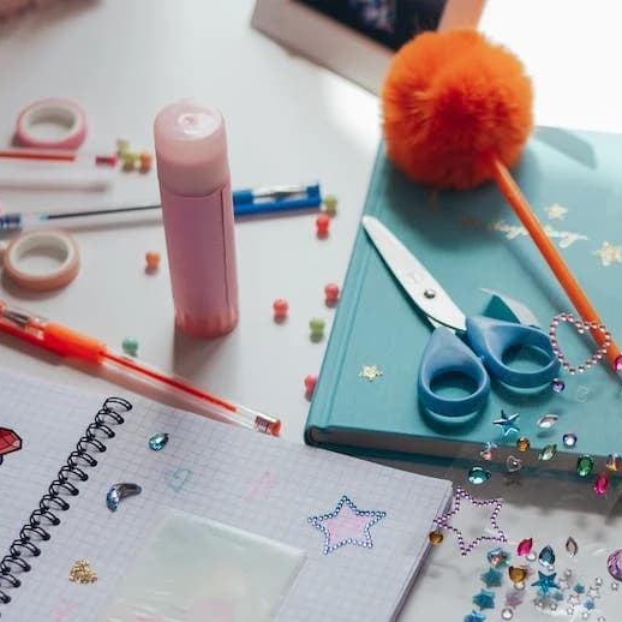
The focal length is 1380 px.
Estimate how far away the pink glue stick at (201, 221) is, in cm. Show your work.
Edge pixels: (187, 102), (208, 340)
Real size across the line of sight ≈ 14.5 cm
Size in pixels = √((208 - 187)² + (340 - 102)²) = 239 px
Depth = focal length × real size / size in pixels = 1380 × 14.5 / 239 = 83.7 cm
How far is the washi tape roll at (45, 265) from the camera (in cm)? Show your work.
Edge pixels: (1, 261), (80, 261)
Real size across the line of sight ≈ 5.4 cm
Size in pixels = 80 - 1 = 79 px
Depth = focal length × real size / size in pixels = 1380 × 5.4 / 79 = 94.3 cm
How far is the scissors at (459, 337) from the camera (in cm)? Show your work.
Edge pixels: (374, 215), (441, 426)
Real size across the line of sight ≈ 13.9 cm
Size in pixels = √((441 - 374)² + (426 - 215)²) = 221 px
Depth = focal length × real size / size in pixels = 1380 × 13.9 / 221 = 86.8 cm
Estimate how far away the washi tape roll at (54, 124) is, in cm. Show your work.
Edge pixels: (15, 125), (87, 125)
Real size across the line of sight ≈ 5.4 cm
Size in pixels = 87 - 15 = 72 px
Depth = focal length × real size / size in pixels = 1380 × 5.4 / 72 = 103.5 cm
